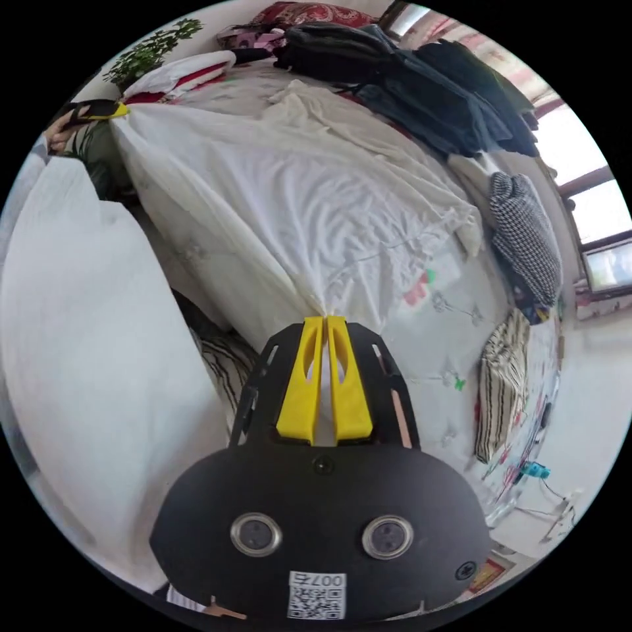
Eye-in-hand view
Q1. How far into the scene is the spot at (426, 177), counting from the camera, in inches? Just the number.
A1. 10.8

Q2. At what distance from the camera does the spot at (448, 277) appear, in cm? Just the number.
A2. 27.5

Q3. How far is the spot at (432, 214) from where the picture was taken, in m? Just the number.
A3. 0.256

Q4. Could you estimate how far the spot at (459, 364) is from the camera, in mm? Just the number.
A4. 268

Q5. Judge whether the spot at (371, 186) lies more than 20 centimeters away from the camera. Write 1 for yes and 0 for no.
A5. 1

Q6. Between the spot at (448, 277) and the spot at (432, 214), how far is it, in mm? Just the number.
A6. 115

